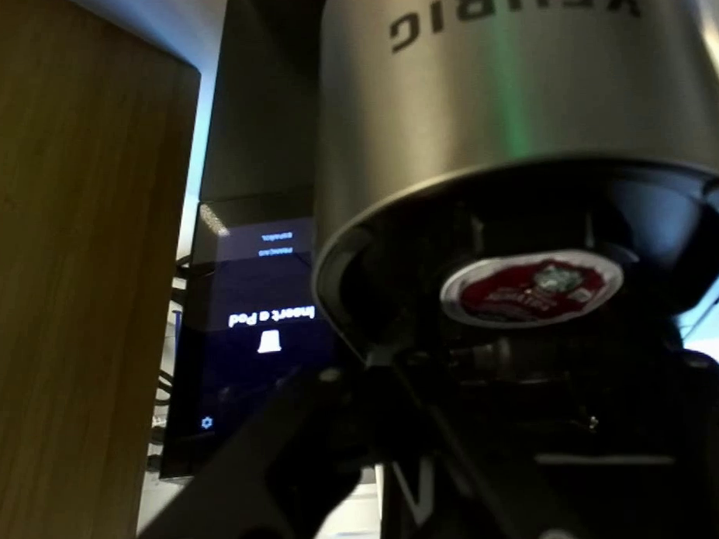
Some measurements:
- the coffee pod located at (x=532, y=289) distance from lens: 14.9 centimeters
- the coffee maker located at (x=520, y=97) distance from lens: 11.3 centimeters
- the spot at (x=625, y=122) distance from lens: 10.8 centimeters
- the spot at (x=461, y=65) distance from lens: 12.0 centimeters
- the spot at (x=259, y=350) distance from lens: 23.7 centimeters
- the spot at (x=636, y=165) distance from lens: 10.8 centimeters
